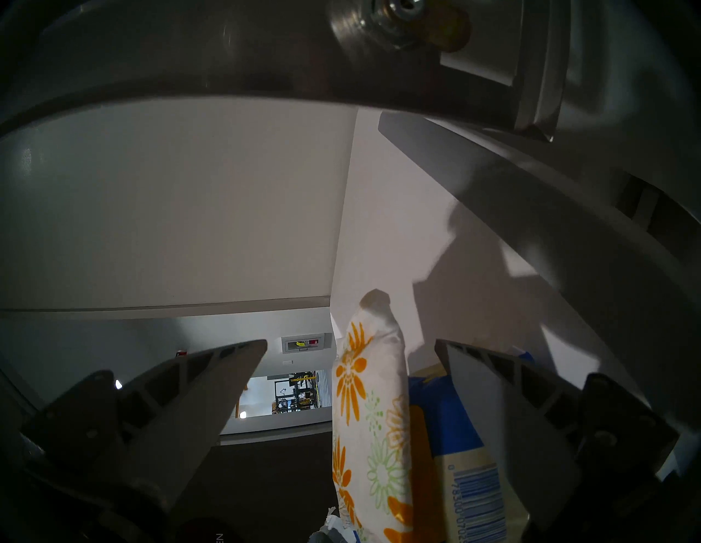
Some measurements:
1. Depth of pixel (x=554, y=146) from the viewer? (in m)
The distance between the lens and pixel (x=554, y=146) is 0.108 m.
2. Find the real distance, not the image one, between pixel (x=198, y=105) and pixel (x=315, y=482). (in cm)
The distance separating pixel (x=198, y=105) and pixel (x=315, y=482) is roughly 130.7 cm.
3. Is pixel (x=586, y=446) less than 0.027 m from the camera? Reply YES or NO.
NO
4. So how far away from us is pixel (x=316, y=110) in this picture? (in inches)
In camera coordinates, pixel (x=316, y=110) has a depth of 15.0 in.
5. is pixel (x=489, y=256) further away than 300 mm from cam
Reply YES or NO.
NO
